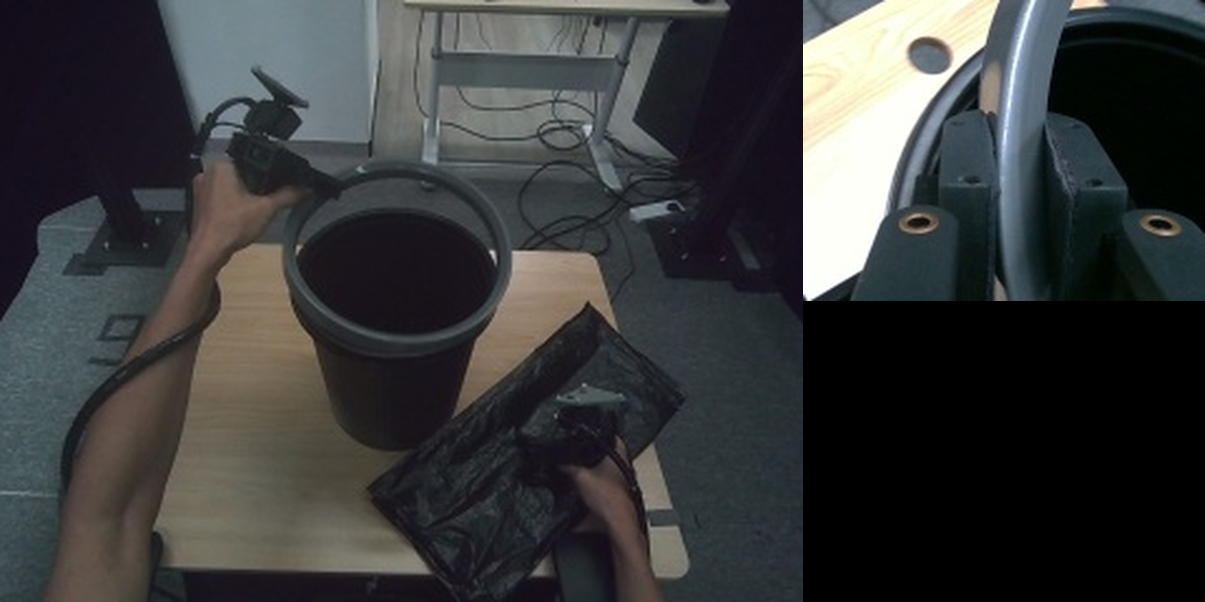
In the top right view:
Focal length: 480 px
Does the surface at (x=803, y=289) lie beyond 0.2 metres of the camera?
yes
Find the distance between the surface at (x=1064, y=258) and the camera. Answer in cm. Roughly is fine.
I'd say 8 centimetres.
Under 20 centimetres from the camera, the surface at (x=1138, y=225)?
yes
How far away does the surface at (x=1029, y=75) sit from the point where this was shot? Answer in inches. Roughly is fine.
Maybe 4 inches.
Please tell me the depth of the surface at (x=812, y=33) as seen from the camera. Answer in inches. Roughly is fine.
The depth is 48 inches.
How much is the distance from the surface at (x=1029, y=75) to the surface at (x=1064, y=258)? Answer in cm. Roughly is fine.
Just about 4 centimetres.
